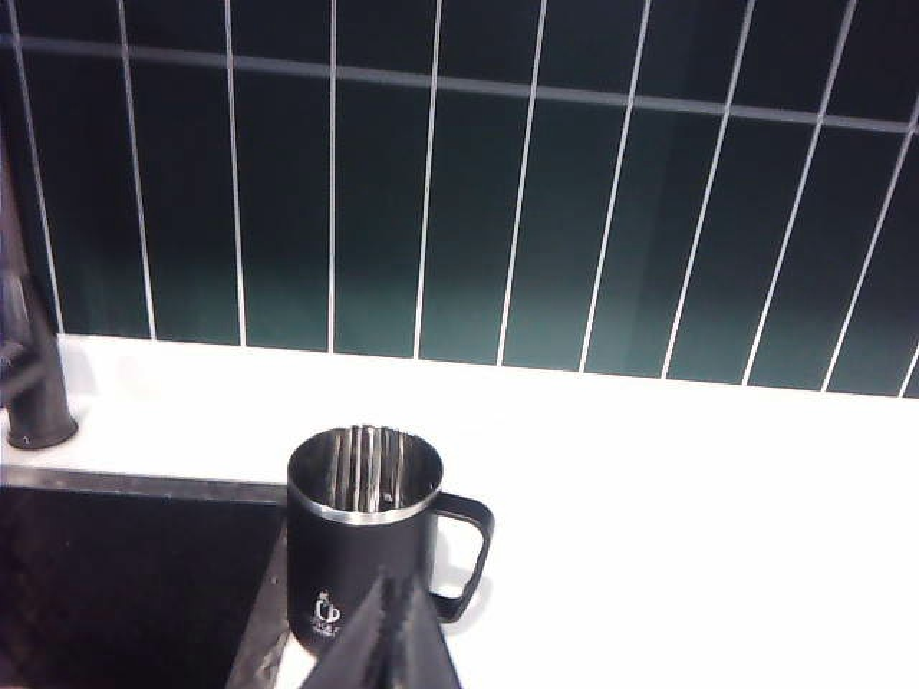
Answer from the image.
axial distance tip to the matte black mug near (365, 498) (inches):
9.0
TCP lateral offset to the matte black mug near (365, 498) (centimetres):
5.9 left
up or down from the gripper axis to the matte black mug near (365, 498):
down
